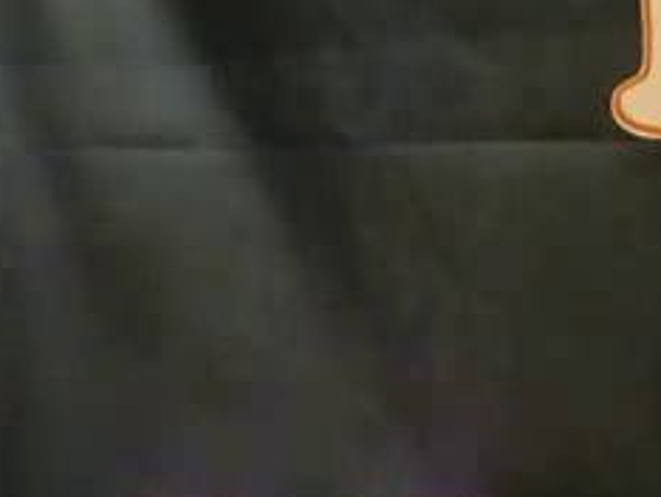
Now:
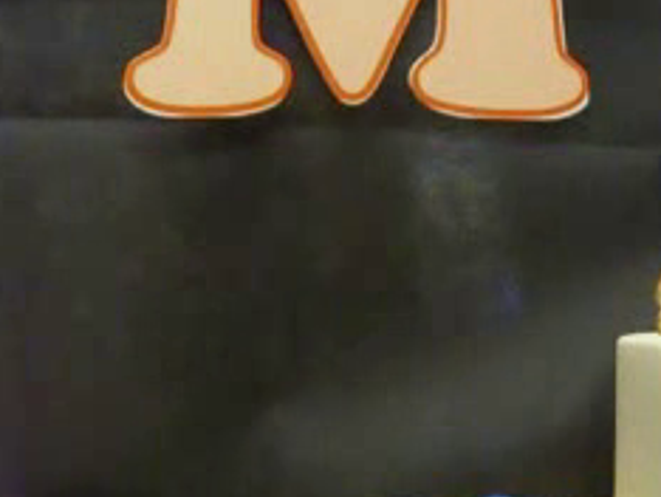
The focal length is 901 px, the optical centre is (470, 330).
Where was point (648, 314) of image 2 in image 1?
out of view
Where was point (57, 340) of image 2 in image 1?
[554, 342]
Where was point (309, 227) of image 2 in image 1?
out of view
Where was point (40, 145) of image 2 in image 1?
[528, 164]
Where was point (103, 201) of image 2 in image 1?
[587, 215]
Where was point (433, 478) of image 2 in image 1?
out of view
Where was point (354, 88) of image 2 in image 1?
out of view
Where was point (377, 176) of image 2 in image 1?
out of view
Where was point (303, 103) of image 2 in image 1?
out of view
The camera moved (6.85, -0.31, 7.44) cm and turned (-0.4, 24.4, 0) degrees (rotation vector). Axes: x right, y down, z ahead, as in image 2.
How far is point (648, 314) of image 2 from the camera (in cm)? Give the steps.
Match in image 1: out of view, so can't triangulate
Depth by eye ≈ 79.2 cm
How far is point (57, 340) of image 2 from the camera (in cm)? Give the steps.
Match in image 1: (554, 342)
Lens distortion: too large to triangulate
Depth by eye ≈ 64.7 cm
